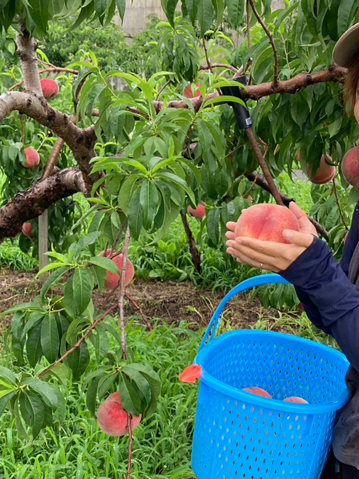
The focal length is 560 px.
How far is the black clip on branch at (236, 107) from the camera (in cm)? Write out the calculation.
Endpoints: (236, 77), (242, 129)
Physical span: about 13.1 cm
Apparent span = sqrt((242 - 236)^2 + (129 - 77)^2) = 52 px
Distance from the camera = focal length * physical span / apparent span = 560 * 13.1 / 52 = 141.1 cm
